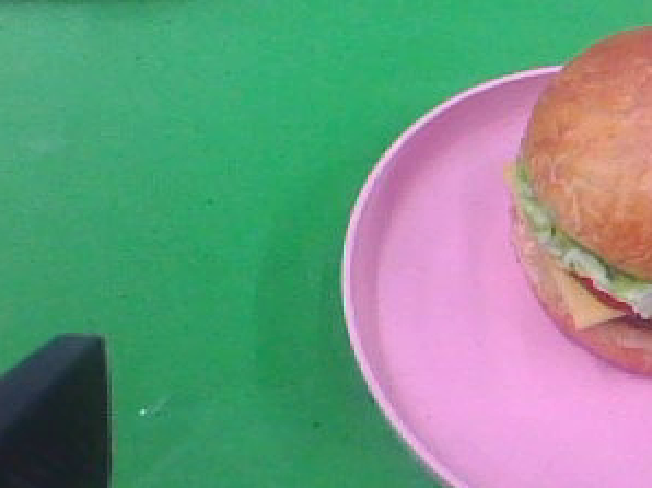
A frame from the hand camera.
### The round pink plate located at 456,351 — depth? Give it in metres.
0.397m

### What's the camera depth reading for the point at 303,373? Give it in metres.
0.404m

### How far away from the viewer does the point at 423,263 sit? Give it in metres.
0.419m

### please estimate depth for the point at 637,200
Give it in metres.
0.343m

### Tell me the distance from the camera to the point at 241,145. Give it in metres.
0.473m

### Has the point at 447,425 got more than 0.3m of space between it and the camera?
yes

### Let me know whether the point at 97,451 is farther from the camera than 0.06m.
yes

